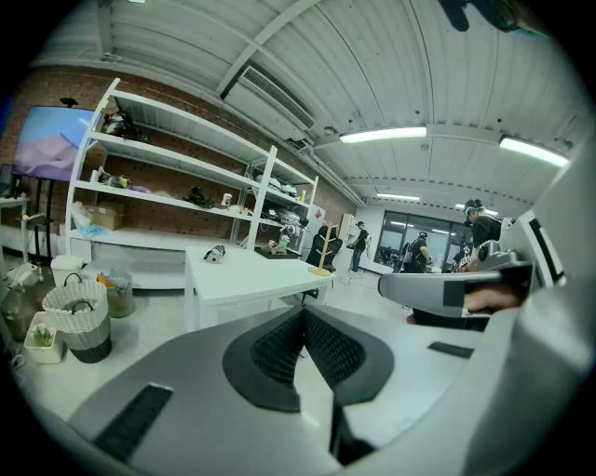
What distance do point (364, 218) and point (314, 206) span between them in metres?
3.751

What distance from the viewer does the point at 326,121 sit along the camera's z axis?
1.950m

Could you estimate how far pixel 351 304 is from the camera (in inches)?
87.36

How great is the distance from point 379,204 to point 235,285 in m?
6.036

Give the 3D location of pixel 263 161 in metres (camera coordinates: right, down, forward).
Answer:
(-0.532, -1.103, 1.877)

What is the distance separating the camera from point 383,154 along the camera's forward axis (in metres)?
2.384

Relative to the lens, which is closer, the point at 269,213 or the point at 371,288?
the point at 269,213

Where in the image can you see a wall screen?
[56,144]

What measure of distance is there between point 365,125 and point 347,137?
52.5cm

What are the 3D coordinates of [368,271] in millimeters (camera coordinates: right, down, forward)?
(2623, 1351, 4998)

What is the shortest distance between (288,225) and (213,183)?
125.8cm

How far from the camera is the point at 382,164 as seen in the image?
271.5cm

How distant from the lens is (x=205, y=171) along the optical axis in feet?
4.522

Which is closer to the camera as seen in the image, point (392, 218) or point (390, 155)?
point (390, 155)

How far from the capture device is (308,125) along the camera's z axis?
1807 millimetres

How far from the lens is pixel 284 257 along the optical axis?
1.054m

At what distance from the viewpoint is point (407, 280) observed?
102 mm

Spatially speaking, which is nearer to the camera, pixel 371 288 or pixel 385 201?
pixel 371 288
